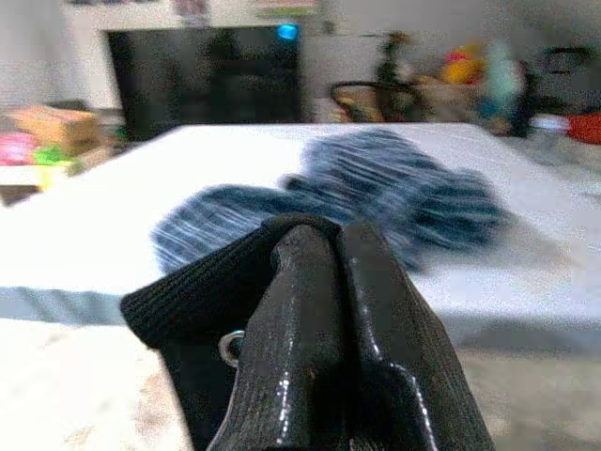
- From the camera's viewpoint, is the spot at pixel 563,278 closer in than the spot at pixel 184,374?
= No
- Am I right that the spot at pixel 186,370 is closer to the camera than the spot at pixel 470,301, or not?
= Yes
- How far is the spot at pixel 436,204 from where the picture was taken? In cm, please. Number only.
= 37.2
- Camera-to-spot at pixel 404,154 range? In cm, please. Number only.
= 43.8
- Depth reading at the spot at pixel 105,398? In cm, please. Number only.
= 110.7
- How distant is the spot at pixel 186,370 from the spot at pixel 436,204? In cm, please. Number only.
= 32.2
